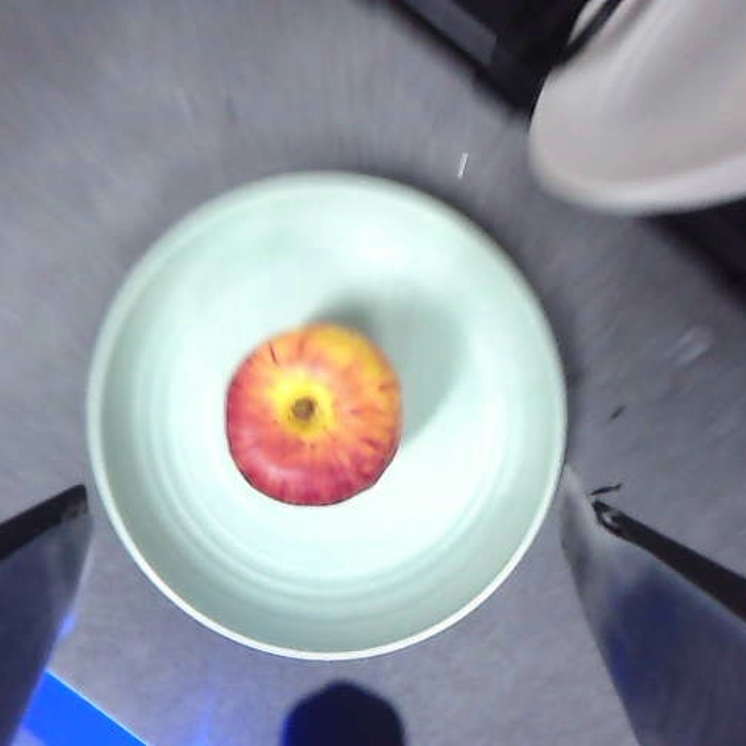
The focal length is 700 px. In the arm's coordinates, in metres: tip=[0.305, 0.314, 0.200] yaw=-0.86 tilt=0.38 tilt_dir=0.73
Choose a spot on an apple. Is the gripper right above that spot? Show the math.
Apple: at (314, 414)
Where the gripper would land: (332, 447)
Offset right in the picture ≈ -0.006 m
Offset up in the picture ≈ 0.012 m
Picture right, in the arm's axes = (cos(yaw), sin(yaw)) = (cos(-0.86), sin(-0.86)) = (0.652, -0.758)
Picture up, in the arm's axes = (-sin(yaw), cos(yaw)) = (0.758, 0.652)
Move = offset right × picture right + offset up × picture up = -0.006 × (0.652, -0.758) + 0.012 × (0.758, 0.652) = (0.005, 0.012) m
Goal = tip + move = (0.305, 0.314) + (0.005, 0.012) = (0.310, 0.326) m
Distance to move = √(0.005² + 0.012²) = 0.013 m
Lined up (within 0.02 m)? 0.013 < 0.02, so yes
